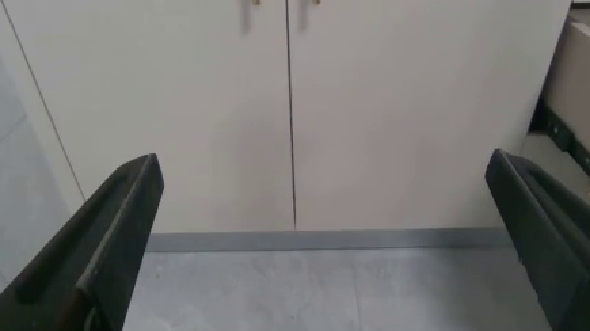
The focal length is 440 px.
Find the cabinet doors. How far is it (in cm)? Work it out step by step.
Location: (282, 72)
Edges: (37, 84), (288, 81)
Span in the image = √((288 - 37)² + (84 - 81)²) = 251 px
Real span ≈ 39.9 cm
Distance = focal length × real span / span in the image = 440 × 39.9 / 251 = 69.9 cm
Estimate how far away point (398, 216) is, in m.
0.885
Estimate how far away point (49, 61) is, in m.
0.664
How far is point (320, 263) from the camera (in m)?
0.983
